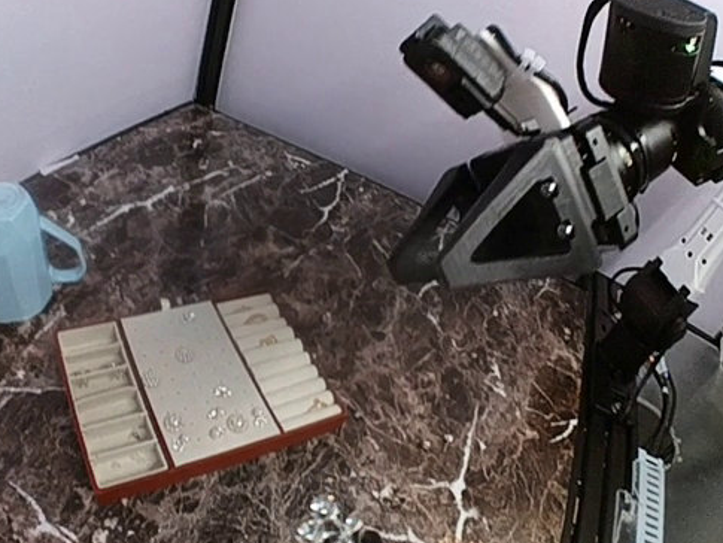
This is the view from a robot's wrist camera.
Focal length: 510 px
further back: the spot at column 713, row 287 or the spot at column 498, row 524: the spot at column 713, row 287
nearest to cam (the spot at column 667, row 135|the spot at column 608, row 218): the spot at column 608, row 218
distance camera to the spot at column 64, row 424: 343mm
